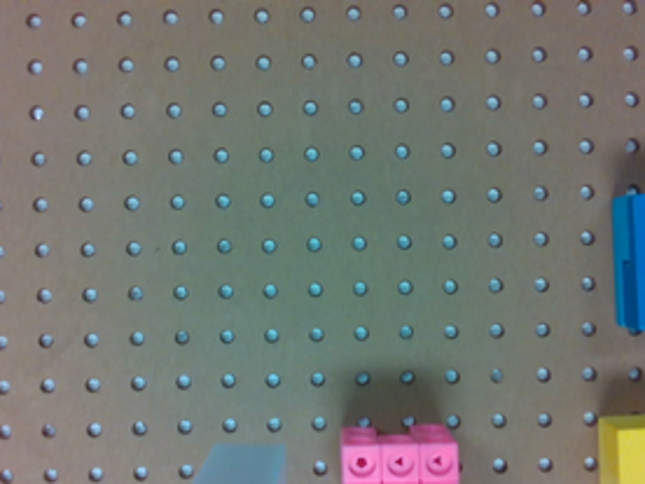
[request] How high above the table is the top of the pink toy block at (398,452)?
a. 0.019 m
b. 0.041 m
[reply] b. 0.041 m
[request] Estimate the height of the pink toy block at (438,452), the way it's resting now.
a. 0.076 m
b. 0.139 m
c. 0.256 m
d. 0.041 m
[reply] d. 0.041 m
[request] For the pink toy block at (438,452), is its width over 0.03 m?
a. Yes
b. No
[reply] b. No
